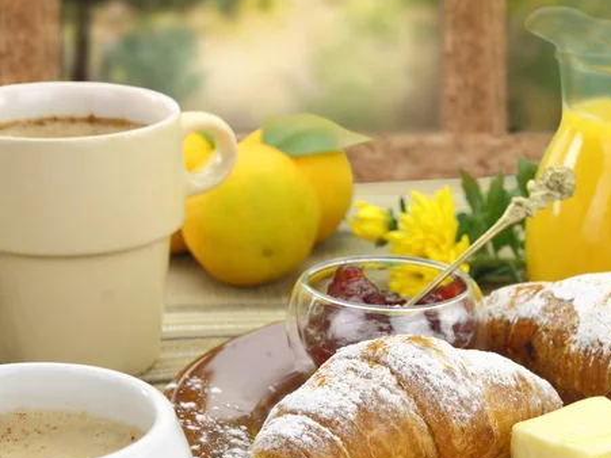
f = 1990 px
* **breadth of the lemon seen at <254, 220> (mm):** 64
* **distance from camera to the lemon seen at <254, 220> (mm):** 920
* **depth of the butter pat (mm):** 680
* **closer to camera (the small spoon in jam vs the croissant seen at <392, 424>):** croissant
